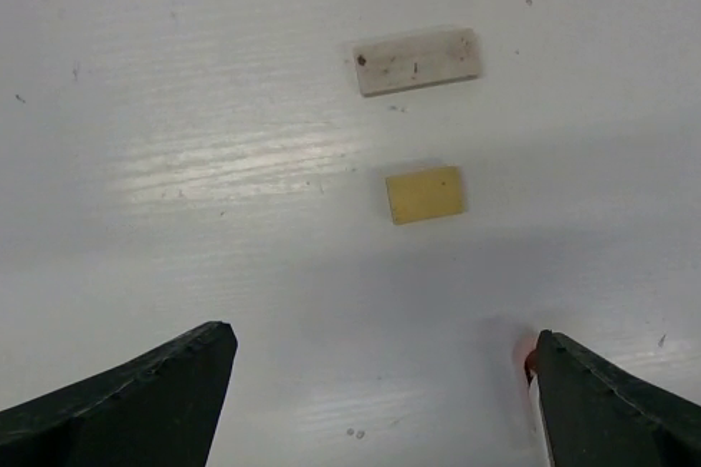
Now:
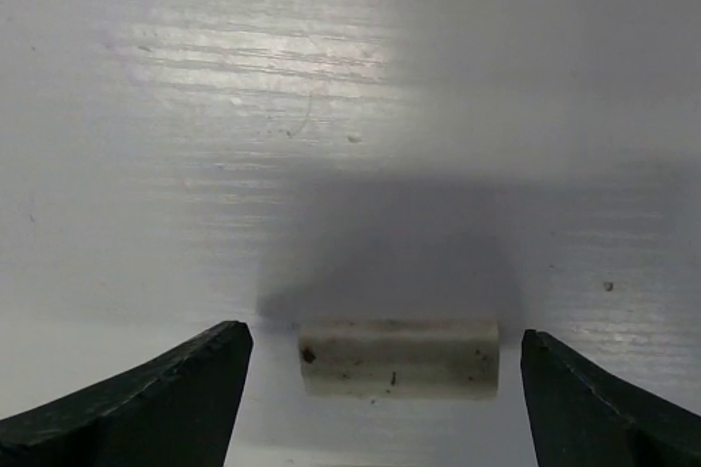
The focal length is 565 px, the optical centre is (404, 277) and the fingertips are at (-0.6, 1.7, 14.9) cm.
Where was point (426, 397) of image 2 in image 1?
[437, 81]
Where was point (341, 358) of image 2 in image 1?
[382, 58]
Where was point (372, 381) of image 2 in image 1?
[402, 72]
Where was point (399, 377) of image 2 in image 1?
[418, 66]
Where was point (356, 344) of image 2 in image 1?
[390, 46]
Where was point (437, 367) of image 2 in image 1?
[440, 54]
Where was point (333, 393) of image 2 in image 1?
[379, 88]
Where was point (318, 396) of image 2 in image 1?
[369, 96]
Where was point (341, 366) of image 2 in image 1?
[383, 64]
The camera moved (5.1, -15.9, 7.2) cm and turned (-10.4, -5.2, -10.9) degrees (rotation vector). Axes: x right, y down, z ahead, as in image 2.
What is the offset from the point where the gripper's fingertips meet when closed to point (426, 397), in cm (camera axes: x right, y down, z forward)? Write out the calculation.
Same point in image 1: (437, 81)
Lens distortion: small
Corrected for the turn = (437, 81) rotated by (10.4, 5.2, 10.9) degrees = (544, -30)
Parallax in y = -30 - 397 = -427 px
Pixels from centre = -30 - 277 = -307 px
Depth = (focal length · move down - pixels from centre · move ahead) / parallax = (565 · (-15.9) - (-307) · 7.2) / (-427) = (-8983.5 - (-2210.4)) / (-427) = -6773.1 / (-427) = 15.9 cm
Right of the camera = (x - centre x) · depth / focal length = (426 - 404) · 15.9 / 565 = 0.6 cm
Down from the camera = (y - centre y) · depth / focal length = (397 - 277) · 15.9 / 565 = 3.4 cm
Offset = (right, down, depth) - fingertips = (0.6, 3.4, 15.9) - (-0.6, 1.7, 14.9) = (1.2, 1.7, 1.0) cm
Would closing now pinch that exact spot? no
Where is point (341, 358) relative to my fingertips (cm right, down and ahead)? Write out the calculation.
Same point in image 1: (382, 58)
Lens distortion: small
Corrected for the turn = (382, 58) rotated by (10.4, 5.2, 10.9) degrees = (490, -66)
Parallax in y = -66 - 358 = -424 px
Pixels from centre = -66 - 277 = -343 px
Depth = (focal length · move down - pixels from centre · move ahead) / parallax = (565 · (-15.9) - (-343) · 7.2) / (-424) = (-8983.5 - (-2469.6)) / (-424) = -6513.9 / (-424) = 15.4 cm
Right of the camera = (x - centre x) · depth / focal length = (341 - 404) · 15.4 / 565 = -1.7 cm
Down from the camera = (y - centre y) · depth / focal length = (358 - 277) · 15.4 / 565 = 2.2 cm
Offset = (right, down, depth) - fingertips = (-1.7, 2.2, 15.4) - (-0.6, 1.7, 14.9) = (-1.1, 0.5, 0.5) cm
Would closing now pinch that exact spot? yes
